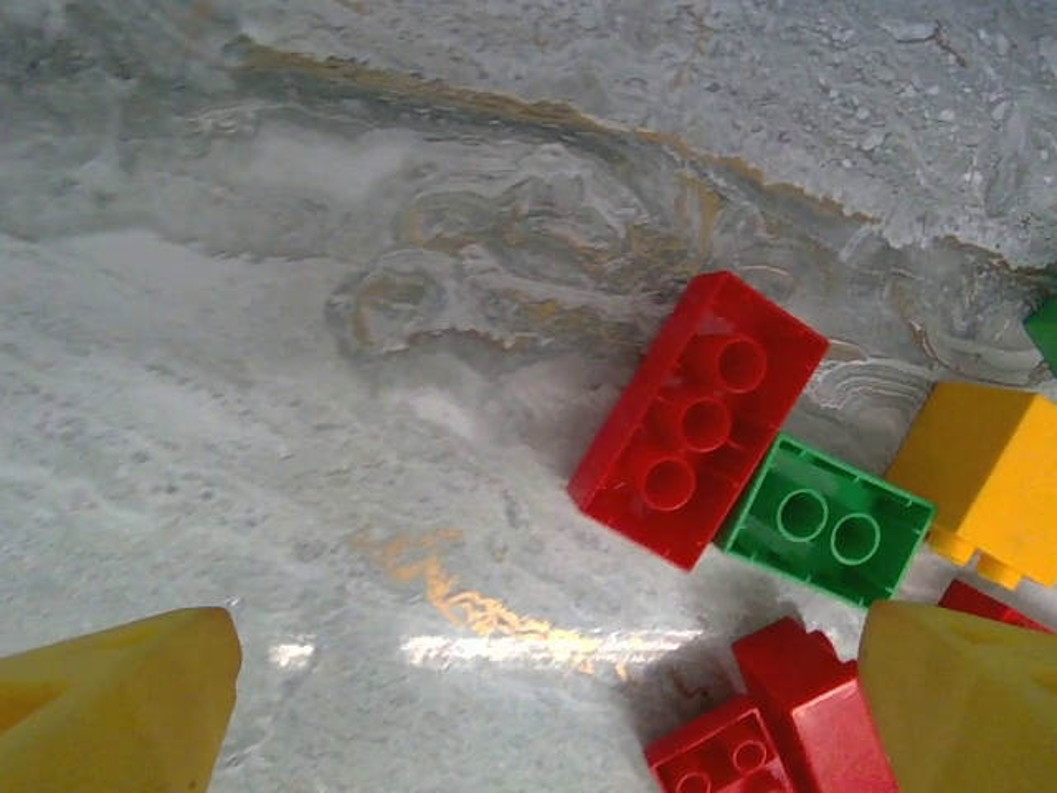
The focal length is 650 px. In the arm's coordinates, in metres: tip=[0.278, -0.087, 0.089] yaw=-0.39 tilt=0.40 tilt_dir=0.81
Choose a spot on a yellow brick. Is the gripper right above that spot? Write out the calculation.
Yellow brick: pixel (978, 453)
Spot straight below the gripper: (502, 510)
Offset right in the image: about 0.114 m
Offset up in the image: about 0.015 m
Image right, in the arm's axes = (cos(yaw), sin(yaw)) = (cos(-0.39), sin(-0.39)) = (0.925, -0.380)
Image up, in the arm's axes = (-sin(yaw), cos(yaw)) = (0.380, 0.925)
Move = offset right * image right + offset up * image up = 0.114 * (0.925, -0.380) + 0.015 * (0.380, 0.925) = (0.111, -0.029) m
New position = tip + move = (0.278, -0.087) + (0.111, -0.029) = (0.389, -0.116) m
Distance to move = sqrt(0.111^2 + (-0.029)^2) = 0.115 m
Lined up (within 0.02 m)? 0.115 >= 0.02, so no
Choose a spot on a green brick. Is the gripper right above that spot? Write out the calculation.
Green brick: pixel (816, 521)
Spot straight below the gripper: (502, 510)
Offset right in the image: about 0.075 m
Offset up in the image: about -0.001 m
Image right, in the arm's axes = (cos(yaw), sin(yaw)) = (cos(-0.39), sin(-0.39)) = (0.925, -0.380)
Image up, in the arm's axes = (-sin(yaw), cos(yaw)) = (0.380, 0.925)
Move = offset right * image right + offset up * image up = 0.075 * (0.925, -0.380) + (-0.001) * (0.380, 0.925) = (0.069, -0.029) m
New position = tip + move = (0.278, -0.087) + (0.069, -0.029) = (0.347, -0.116) m
Distance to move = sqrt(0.069^2 + (-0.029)^2) = 0.075 m
Lined up (within 0.02 m)? 0.075 >= 0.02, so no
